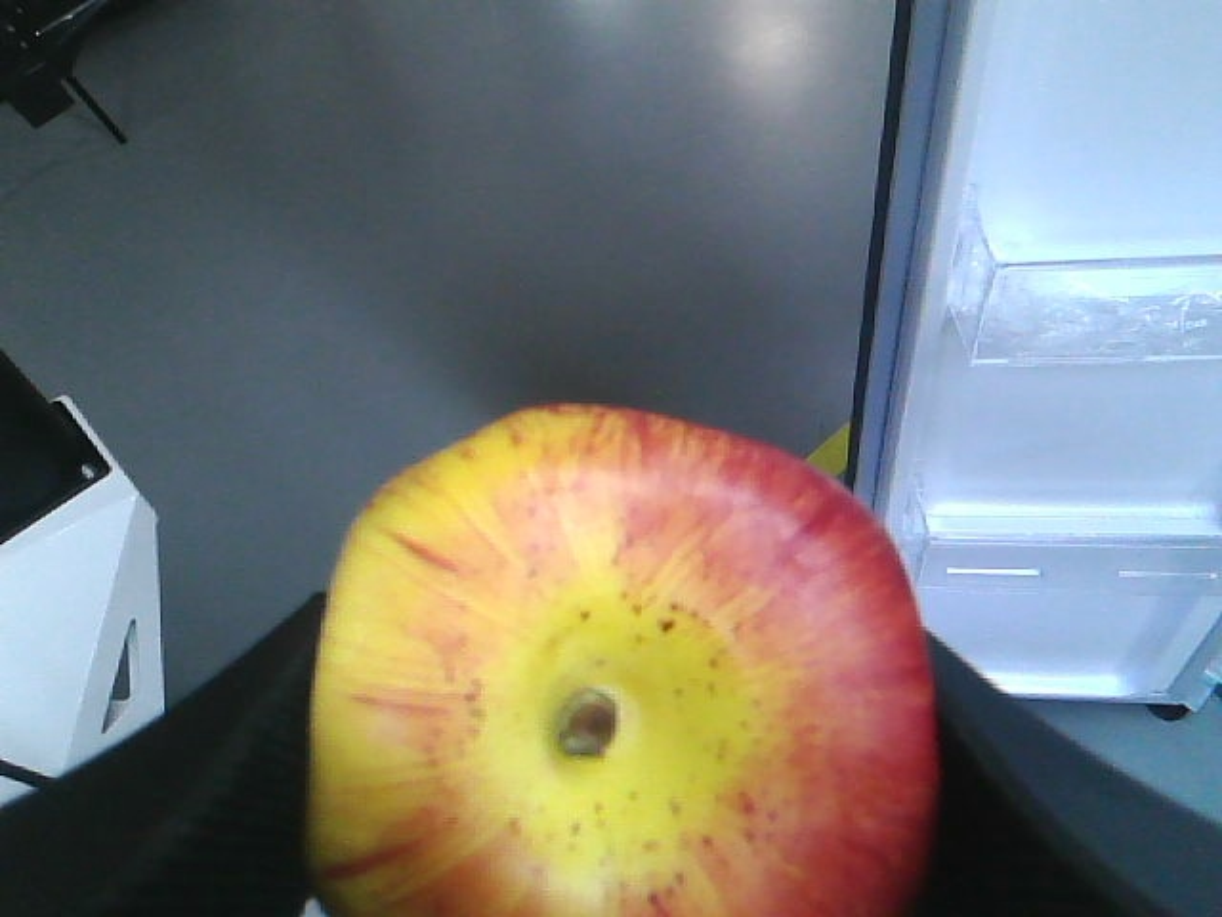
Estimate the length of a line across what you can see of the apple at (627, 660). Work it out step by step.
Physical size ~ 6.0 cm
Edges: (317, 660), (927, 660)
Size in pixels = 927 - 317 = 610 px
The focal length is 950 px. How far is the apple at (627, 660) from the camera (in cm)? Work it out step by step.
Distance = focal length * physical size / size in pixels = 950 * 6.0 / 610 = 9.3 cm
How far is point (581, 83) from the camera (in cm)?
230.2
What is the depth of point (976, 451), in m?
0.777
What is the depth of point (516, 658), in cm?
9.1
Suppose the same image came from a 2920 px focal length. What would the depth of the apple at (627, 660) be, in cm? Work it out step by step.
Distance = focal length * physical size / size in pixels = 2920 * 6.0 / 610 = 28.7 cm
